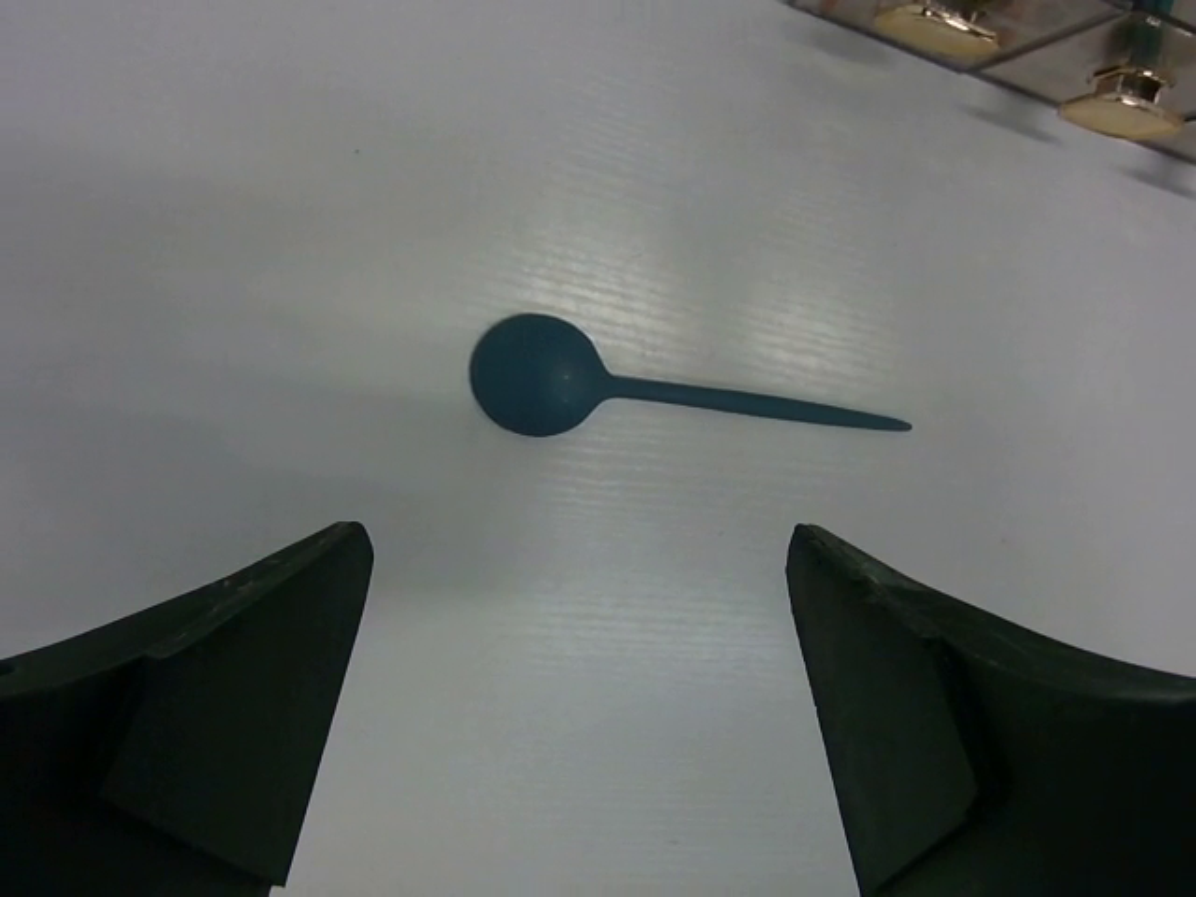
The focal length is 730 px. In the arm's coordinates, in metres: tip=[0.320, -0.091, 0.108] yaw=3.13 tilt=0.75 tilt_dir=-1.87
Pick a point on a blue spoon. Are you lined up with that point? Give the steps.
Blue spoon: pixel (537, 372)
Going straight down, the gripper lands at: (506, 452)
Error right in the picture ~ 0.011 m
Error up in the picture ~ 0.028 m
Picture right, in the arm's axes = (cos(yaw), sin(yaw)) = (cos(3.13), sin(3.13)) = (-1.000, 0.012)
Picture up, in the arm's axes = (-sin(yaw), cos(yaw)) = (-0.012, -1.000)
Move = error right * picture right + error up * picture up = 0.011 * (-1.000, 0.012) + 0.028 * (-0.012, -1.000) = (-0.011, -0.028) m
Goal = tip + move = (0.320, -0.091) + (-0.011, -0.028) = (0.309, -0.119) m
Distance to move = sqrt((-0.011)**2 + (-0.028)**2) = 0.030 m
Lined up (within 0.02 m)? 0.030 >= 0.02, so no
